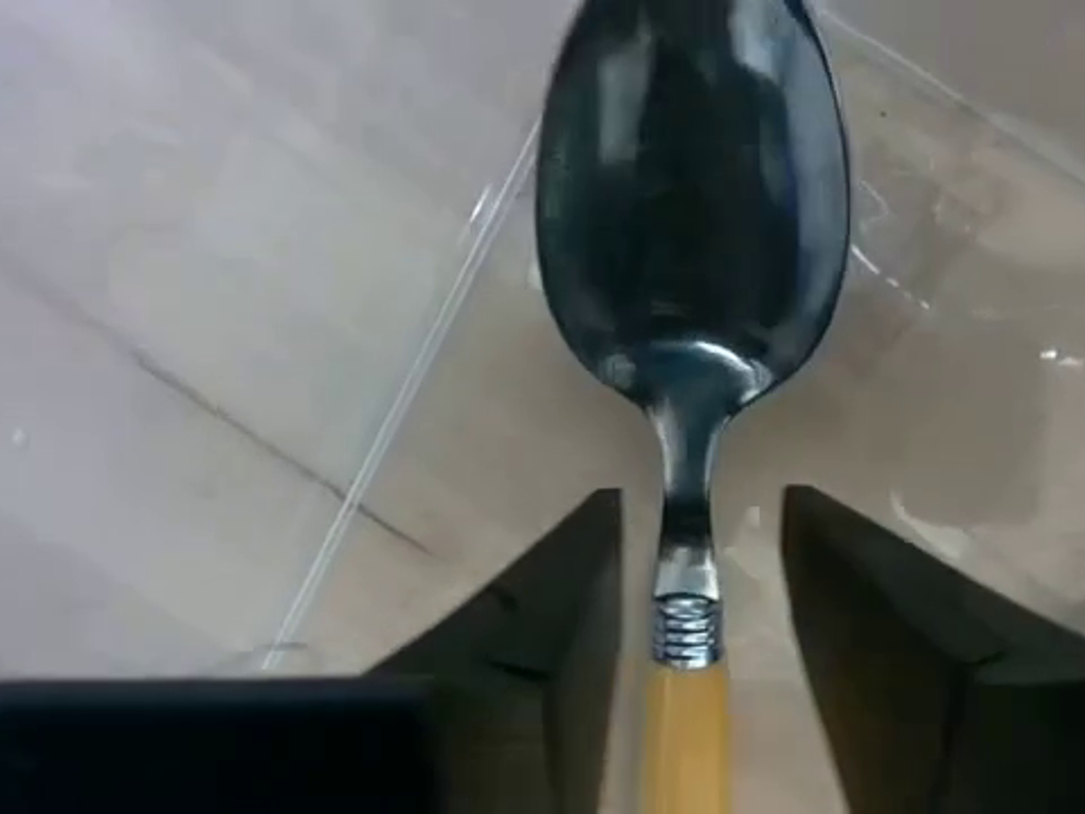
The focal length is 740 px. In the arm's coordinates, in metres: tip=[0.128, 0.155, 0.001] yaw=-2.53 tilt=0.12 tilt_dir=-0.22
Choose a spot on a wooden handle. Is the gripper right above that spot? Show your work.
Wooden handle: pixel (688, 722)
Going straight down, the gripper lands at: (720, 529)
Offset right in the image ≈ -0.004 m
Offset up in the image ≈ -0.029 m
Image right, in the arm's axes = (cos(yaw), sin(yaw)) = (cos(-2.53), sin(-2.53)) = (-0.819, -0.574)
Image up, in the arm's axes = (-sin(yaw), cos(yaw)) = (0.574, -0.819)
Move = offset right · image right + offset up · image up = -0.004 · (-0.819, -0.574) + (-0.029) · (0.574, -0.819) = (-0.013, 0.026) m
New position = tip + move = (0.128, 0.155) + (-0.013, 0.026) = (0.115, 0.181) m
Distance to move = √((-0.013)² + 0.026²) = 0.029 m
Lined up (within 0.02 m)? 0.029 ≥ 0.02, so no
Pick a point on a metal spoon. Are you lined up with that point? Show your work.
Metal spoon: pixel (692, 188)
Going straight down, the gripper lands at: (720, 529)
Offset right in the image ≈ -0.005 m
Offset up in the image ≈ 0.049 m
Image right, in the arm's axes = (cos(yaw), sin(yaw)) = (cos(-2.53), sin(-2.53)) = (-0.819, -0.574)
Image up, in the arm's axes = (-sin(yaw), cos(yaw)) = (0.574, -0.819)
Move = offset right · image right + offset up · image up = -0.005 · (-0.819, -0.574) + 0.049 · (0.574, -0.819) = (0.032, -0.037) m
New position = tip + move = (0.128, 0.155) + (0.032, -0.037) = (0.160, 0.118) m
Distance to move = √(0.032² + (-0.037)²) = 0.049 m
Lined up (within 0.02 m)? 0.049 ≥ 0.02, so no
